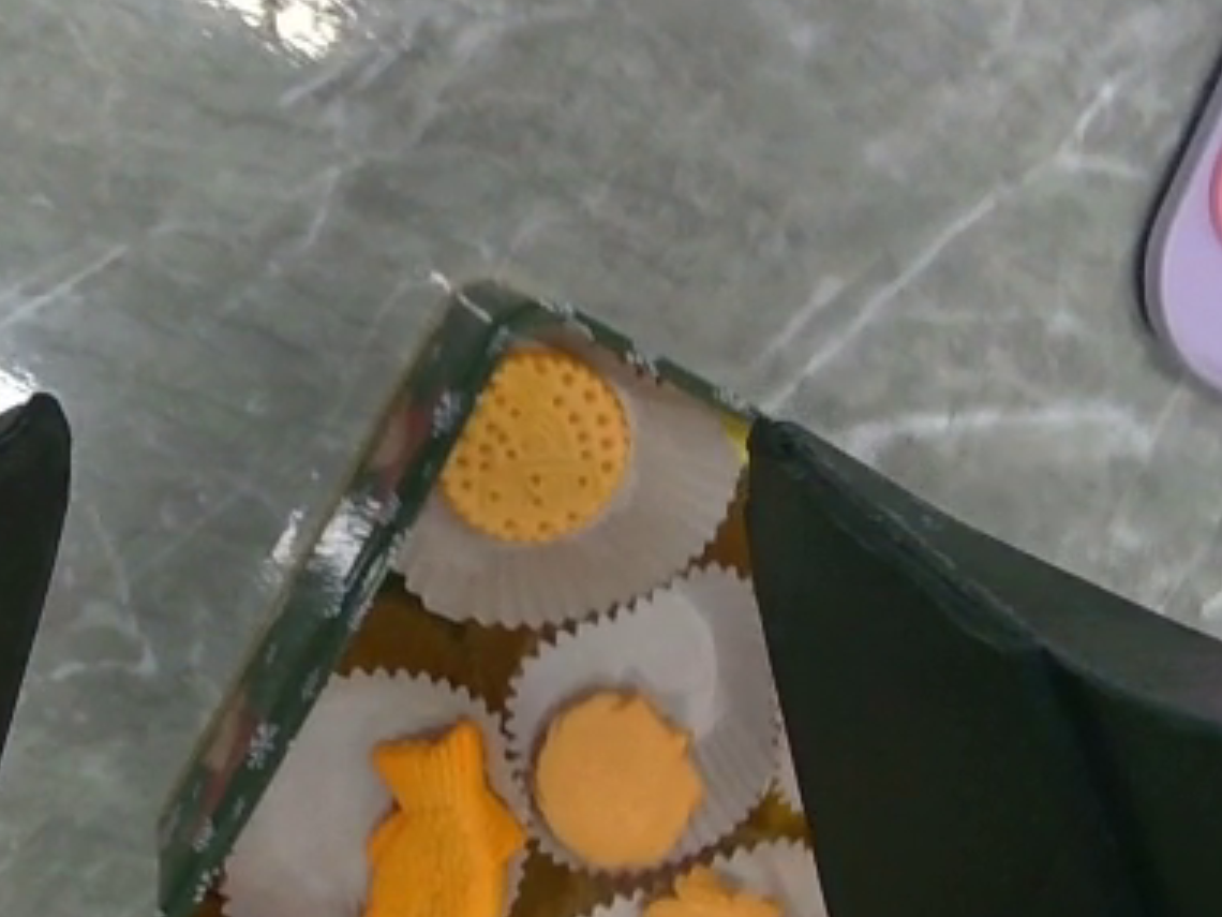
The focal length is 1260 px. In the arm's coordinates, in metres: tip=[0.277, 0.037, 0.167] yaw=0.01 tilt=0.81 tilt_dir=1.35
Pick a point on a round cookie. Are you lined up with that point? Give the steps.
Round cookie: pixel (619, 780)
Spot straight below the gripper: (277, 303)
Error right in the picture ~ 0.081 m
Error up in the picture ~ -0.118 m
Picture right, in the arm's axes = (cos(yaw), sin(yaw)) = (cos(0.01), sin(0.01)) = (1.000, 0.010)
Picture up, in the arm's axes = (-sin(yaw), cos(yaw)) = (-0.010, 1.000)
Move = error right * picture right + error up * picture up = 0.081 * (1.000, 0.010) + (-0.118) * (-0.010, 1.000) = (0.082, -0.117) m
New position = tip + move = (0.277, 0.037) + (0.082, -0.117) = (0.359, -0.080) m
Distance to move = sqrt(0.082**2 + (-0.117)**2) = 0.143 m
Lined up (within 0.02 m)? 0.143 >= 0.02, so no
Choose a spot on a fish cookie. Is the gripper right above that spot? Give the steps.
Fish cookie: pixel (445, 844)
Spot straight below the gripper: (277, 303)
Error right in the picture ~ 0.037 m
Error up in the picture ~ -0.127 m
Picture right, in the arm's axes = (cos(yaw), sin(yaw)) = (cos(0.01), sin(0.01)) = (1.000, 0.010)
Picture up, in the arm's axes = (-sin(yaw), cos(yaw)) = (-0.010, 1.000)
Move = error right * picture right + error up * picture up = 0.037 * (1.000, 0.010) + (-0.127) * (-0.010, 1.000) = (0.038, -0.127) m
New position = tip + move = (0.277, 0.037) + (0.038, -0.127) = (0.315, -0.090) m
Distance to move = sqrt(0.038**2 + (-0.127)**2) = 0.133 m
Lined up (within 0.02 m)? 0.133 >= 0.02, so no
